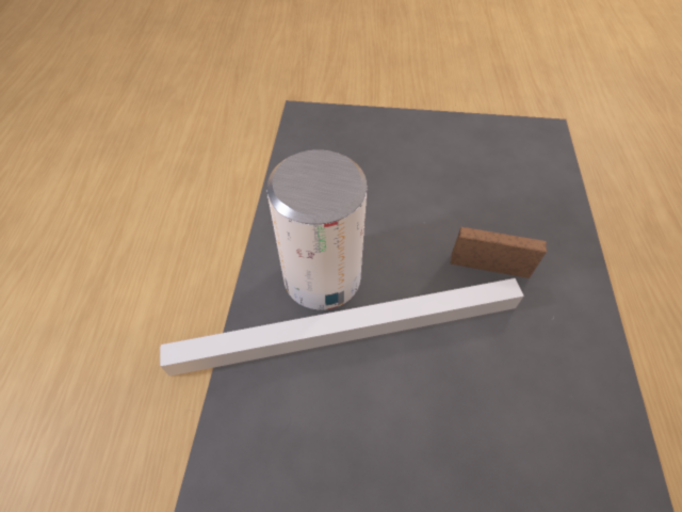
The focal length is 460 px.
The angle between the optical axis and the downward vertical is 35°.
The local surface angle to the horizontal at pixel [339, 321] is 0°.
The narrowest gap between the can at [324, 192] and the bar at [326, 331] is 12 millimeters.
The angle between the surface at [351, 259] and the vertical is 0°.
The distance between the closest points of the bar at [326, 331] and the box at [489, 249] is 17 millimeters.
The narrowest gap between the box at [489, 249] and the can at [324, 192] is 82 millimeters.
